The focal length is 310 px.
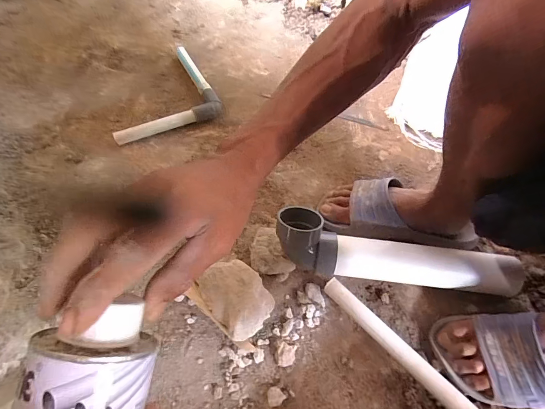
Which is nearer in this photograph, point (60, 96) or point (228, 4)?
point (60, 96)

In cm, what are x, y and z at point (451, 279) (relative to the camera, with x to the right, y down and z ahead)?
(26.1, 10.9, 45.7)

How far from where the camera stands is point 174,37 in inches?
34.20

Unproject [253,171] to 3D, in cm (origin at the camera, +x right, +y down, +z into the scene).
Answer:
(-1.5, -2.6, 25.0)

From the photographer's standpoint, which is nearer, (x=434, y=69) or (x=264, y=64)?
(x=434, y=69)

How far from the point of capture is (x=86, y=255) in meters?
0.176

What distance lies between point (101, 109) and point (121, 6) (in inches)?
16.25

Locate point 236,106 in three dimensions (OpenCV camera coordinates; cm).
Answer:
(-8.3, -22.5, 71.6)

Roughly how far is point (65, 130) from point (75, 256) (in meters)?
0.631

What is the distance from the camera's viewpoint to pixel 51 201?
0.563m

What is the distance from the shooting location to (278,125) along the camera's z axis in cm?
26.1

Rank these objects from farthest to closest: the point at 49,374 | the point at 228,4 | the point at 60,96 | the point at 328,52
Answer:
the point at 228,4, the point at 60,96, the point at 328,52, the point at 49,374

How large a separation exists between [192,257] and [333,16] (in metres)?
0.928

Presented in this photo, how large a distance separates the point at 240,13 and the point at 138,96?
1.394 ft

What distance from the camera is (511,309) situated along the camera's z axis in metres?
0.465

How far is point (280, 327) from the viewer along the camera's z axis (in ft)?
1.544

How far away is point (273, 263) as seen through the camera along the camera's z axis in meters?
0.485

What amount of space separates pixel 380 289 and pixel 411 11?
383 millimetres

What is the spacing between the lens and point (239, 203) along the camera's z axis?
0.230m

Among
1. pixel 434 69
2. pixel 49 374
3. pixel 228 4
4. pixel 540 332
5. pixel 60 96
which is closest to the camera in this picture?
pixel 49 374

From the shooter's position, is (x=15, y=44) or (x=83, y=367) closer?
(x=83, y=367)

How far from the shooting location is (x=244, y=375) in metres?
0.433

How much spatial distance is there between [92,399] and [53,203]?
0.521 m
